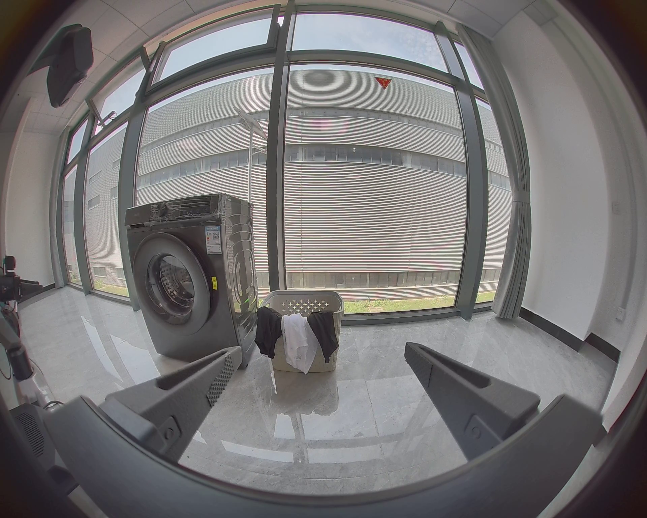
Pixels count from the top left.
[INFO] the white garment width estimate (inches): 5.5
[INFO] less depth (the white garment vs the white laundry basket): white garment
